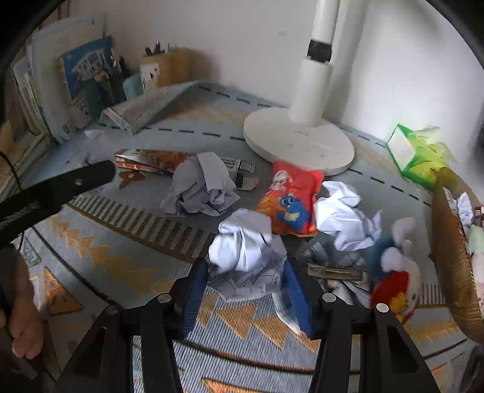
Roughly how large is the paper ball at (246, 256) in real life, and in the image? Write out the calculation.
True span ≈ 5.9 cm
Edges: (241, 208), (252, 300)
Span in the image = √((252 - 241)² + (300 - 208)²) = 93 px
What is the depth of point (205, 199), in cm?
13.3
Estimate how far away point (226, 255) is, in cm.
10.2
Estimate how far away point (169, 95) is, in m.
0.234
